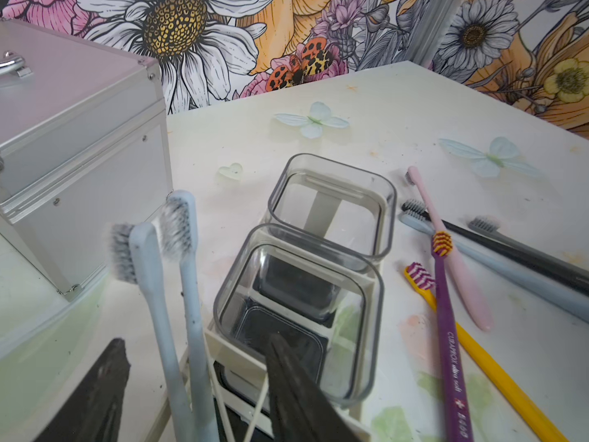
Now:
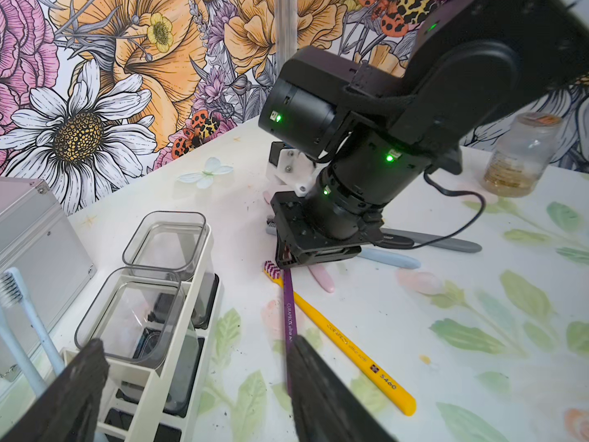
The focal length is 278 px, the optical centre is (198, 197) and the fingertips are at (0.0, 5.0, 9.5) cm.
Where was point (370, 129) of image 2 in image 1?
out of view
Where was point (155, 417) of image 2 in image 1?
out of view
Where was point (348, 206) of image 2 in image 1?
out of view
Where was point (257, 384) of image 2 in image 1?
[398, 425]
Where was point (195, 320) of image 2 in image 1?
[319, 314]
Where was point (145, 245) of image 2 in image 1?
[282, 196]
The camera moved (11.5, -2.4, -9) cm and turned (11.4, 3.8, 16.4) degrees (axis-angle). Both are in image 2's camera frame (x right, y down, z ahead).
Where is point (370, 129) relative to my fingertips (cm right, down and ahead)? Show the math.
In image 1: out of view, so can't triangulate
Depth by eye ~ 20.5 cm
Right of the camera ~ 12.7 cm
Down from the camera ~ -4.7 cm
From the fingertips = (right, down, depth) - fingertips = (12.7, -4.7, 20.5) - (0.0, 5.0, 9.5) = (12.7, -9.7, 11.0) cm
If I closed now, would that point be between the fingertips? no
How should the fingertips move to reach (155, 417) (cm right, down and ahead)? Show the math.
In image 1: out of view, so can't triangulate
Depth by eye ~ 18.3 cm
Right of the camera ~ -2.8 cm
Down from the camera ~ 13.6 cm
From the fingertips = (right, down, depth) - fingertips = (-2.8, 13.6, 18.3) - (0.0, 5.0, 9.5) = (-2.8, 8.6, 8.8) cm
If I closed now, would that point be between the fingertips? no
